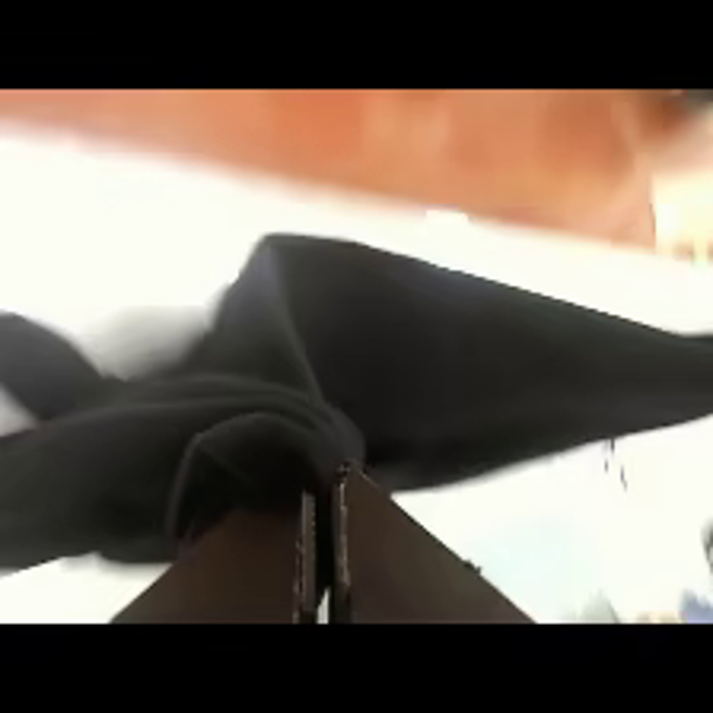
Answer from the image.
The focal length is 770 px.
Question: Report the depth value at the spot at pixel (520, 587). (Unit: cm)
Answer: Approximately 79.3 centimeters.

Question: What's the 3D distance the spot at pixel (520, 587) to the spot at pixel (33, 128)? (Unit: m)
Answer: The distance is about 0.632 meters.

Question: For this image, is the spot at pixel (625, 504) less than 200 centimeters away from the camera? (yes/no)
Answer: Yes

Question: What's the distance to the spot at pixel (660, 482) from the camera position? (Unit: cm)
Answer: Approximately 109.4 centimeters.

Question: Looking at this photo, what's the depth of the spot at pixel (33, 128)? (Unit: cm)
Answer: 61.9 centimeters from the camera.

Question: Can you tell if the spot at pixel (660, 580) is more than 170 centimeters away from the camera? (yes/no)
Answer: No

